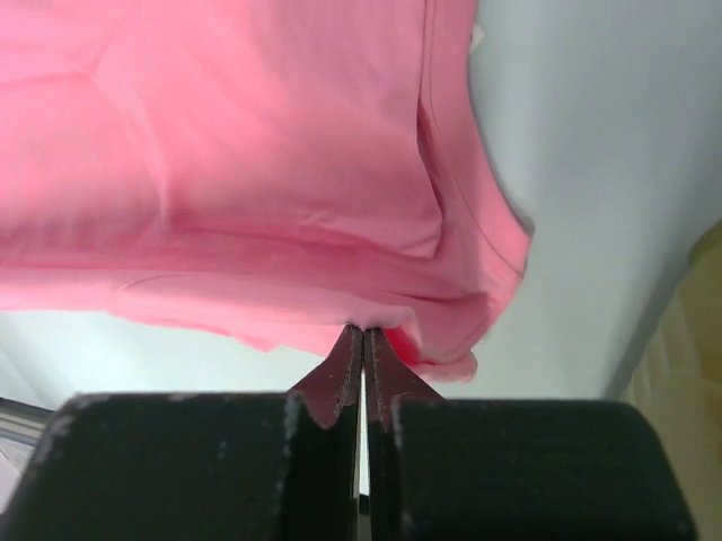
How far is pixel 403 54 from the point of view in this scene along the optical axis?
0.198 metres

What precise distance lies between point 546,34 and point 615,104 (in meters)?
0.043

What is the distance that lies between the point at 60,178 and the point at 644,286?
36.8 centimetres

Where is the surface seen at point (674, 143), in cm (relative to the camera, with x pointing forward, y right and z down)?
(18.2, 13.6, -5.7)

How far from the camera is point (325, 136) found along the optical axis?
23.2 centimetres

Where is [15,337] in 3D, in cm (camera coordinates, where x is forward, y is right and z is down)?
(52.1, -43.0, 8.0)

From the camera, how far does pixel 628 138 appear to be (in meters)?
0.187

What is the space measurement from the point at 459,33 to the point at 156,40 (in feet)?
0.529

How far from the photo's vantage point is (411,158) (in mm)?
223

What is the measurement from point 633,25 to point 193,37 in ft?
0.676

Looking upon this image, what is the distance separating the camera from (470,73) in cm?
19.3

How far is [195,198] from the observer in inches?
10.43

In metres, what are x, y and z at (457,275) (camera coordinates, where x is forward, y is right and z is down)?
(0.235, 0.052, 0.001)

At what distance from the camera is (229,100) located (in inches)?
9.30

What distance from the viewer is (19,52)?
250mm

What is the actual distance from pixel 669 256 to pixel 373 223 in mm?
150

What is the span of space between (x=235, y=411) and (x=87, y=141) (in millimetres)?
305

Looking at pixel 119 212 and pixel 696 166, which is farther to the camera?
pixel 119 212

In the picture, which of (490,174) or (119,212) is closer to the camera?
(490,174)

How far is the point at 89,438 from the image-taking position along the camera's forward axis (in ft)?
0.119
